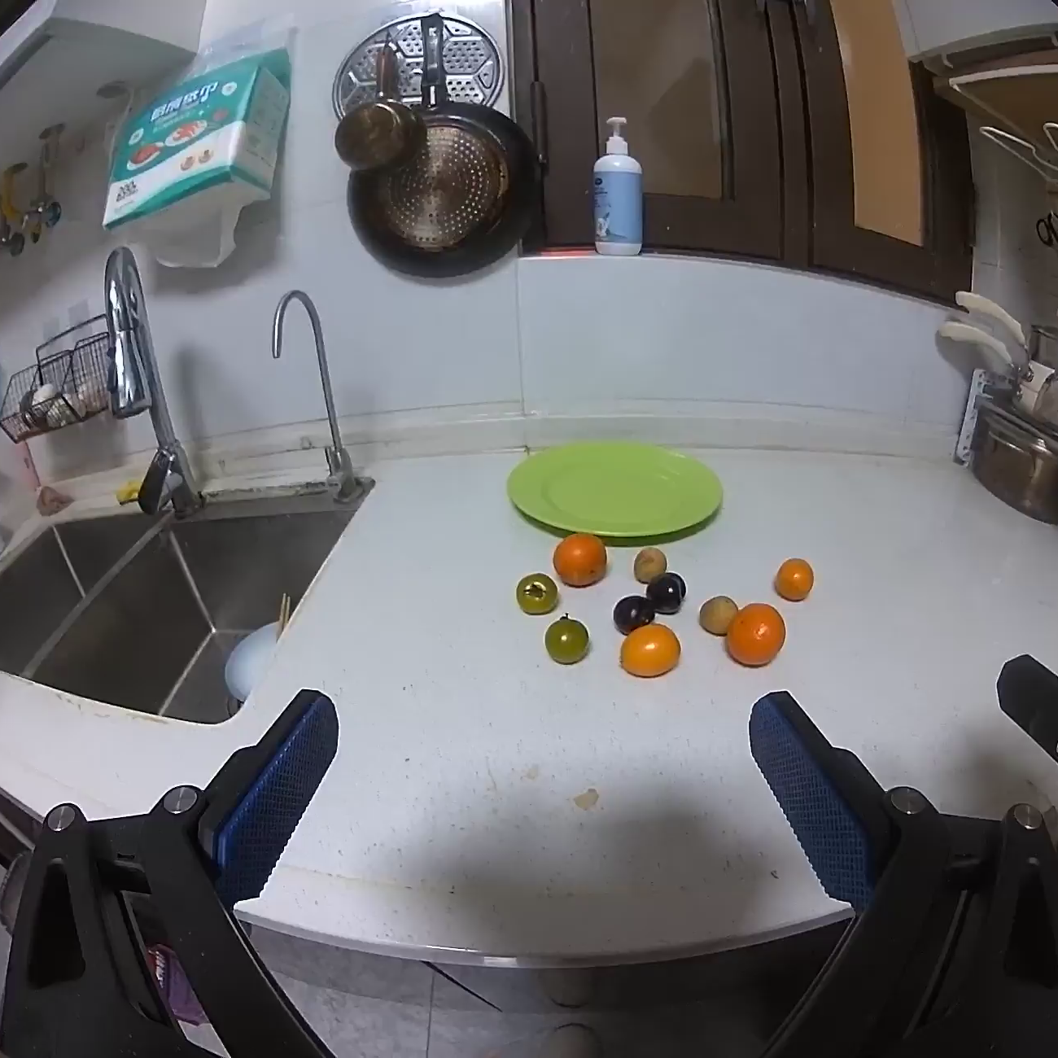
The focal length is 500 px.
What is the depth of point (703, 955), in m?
0.165
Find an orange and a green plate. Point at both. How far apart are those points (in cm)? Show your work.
Orange: pixel (754, 637), depth: about 28.9 cm
Green plate: pixel (592, 487), depth: about 52.7 cm
Offset in the image plane: about 14.6 cm
Depth offset = 52.7 - 28.9 = 23.8 cm
Total distance = sqrt(offset in the image plane^2 + depth offset^2) = sqrt(14.6^2 + 23.8^2) = 27.9 cm
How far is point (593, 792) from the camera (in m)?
0.238
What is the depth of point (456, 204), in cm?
44.5
